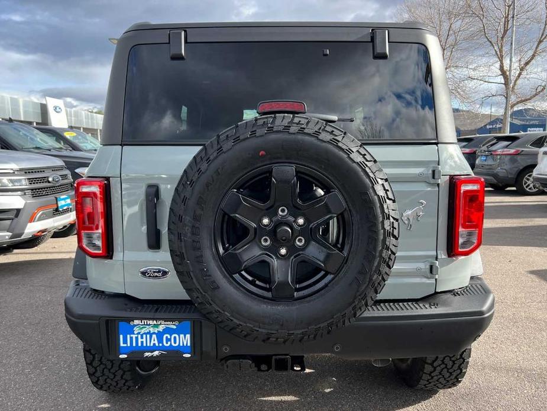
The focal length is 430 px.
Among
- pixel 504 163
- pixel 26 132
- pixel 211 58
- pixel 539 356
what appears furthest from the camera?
pixel 504 163

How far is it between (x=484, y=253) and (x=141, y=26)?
17.4 ft

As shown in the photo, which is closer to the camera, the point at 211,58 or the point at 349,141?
the point at 349,141

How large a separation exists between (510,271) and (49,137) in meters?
8.00

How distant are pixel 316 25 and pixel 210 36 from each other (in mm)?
536

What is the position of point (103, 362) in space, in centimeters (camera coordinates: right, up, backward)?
(-95, -88, -240)

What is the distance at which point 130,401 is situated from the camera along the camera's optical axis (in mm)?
2482

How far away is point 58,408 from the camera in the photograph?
7.89 ft

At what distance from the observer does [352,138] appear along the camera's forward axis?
6.00ft

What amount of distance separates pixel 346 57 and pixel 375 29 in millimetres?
196

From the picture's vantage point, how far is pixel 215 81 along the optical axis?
2.15 meters

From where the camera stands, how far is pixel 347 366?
9.46 ft

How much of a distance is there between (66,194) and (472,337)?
17.0ft

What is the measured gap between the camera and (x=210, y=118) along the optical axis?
6.97 feet

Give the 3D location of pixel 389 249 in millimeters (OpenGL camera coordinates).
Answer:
(490, -183, -1802)

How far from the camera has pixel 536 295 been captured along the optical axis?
4180mm

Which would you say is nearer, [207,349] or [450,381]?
[207,349]

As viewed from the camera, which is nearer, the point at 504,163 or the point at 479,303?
the point at 479,303

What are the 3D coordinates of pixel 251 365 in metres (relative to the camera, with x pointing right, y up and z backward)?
(-0.11, -0.77, -2.06)

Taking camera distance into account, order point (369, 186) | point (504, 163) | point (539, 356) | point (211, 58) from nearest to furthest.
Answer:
point (369, 186)
point (211, 58)
point (539, 356)
point (504, 163)

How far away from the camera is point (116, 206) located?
81.9 inches

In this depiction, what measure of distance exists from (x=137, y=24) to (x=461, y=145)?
48.9 ft

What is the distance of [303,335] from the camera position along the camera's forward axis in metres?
1.80
